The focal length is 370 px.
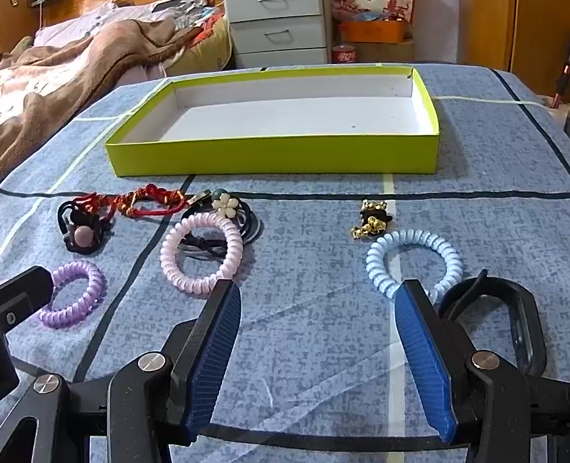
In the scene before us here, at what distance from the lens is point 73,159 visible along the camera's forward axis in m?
0.351

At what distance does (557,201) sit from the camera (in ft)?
0.685

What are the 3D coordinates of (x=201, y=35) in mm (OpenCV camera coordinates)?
(-327, -726, 1238)

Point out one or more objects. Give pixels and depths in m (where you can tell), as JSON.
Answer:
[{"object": "small gold charm", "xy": [373, 218], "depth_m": 0.213}, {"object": "black band", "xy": [500, 319]}, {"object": "green tray", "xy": [270, 155], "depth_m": 0.268}, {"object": "light blue coil hair tie", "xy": [413, 262]}]

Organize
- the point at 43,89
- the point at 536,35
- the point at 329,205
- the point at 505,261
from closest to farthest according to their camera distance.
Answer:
the point at 505,261, the point at 329,205, the point at 536,35, the point at 43,89

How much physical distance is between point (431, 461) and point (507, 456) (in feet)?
0.290

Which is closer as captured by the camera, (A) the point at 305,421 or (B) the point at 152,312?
(A) the point at 305,421

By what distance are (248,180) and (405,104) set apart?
0.606 ft

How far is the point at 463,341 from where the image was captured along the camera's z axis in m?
0.082

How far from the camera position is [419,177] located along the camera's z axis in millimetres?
254

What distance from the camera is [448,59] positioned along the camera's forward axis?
1.600m

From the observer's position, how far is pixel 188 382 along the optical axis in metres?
0.075

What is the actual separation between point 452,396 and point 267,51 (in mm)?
1482

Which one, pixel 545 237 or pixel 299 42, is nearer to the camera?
pixel 545 237

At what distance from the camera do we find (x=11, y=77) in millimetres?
1195

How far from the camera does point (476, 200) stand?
225 millimetres

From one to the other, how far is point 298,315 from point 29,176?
0.345 meters

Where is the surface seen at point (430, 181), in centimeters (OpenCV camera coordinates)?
(10.3, -3.5, 24.8)
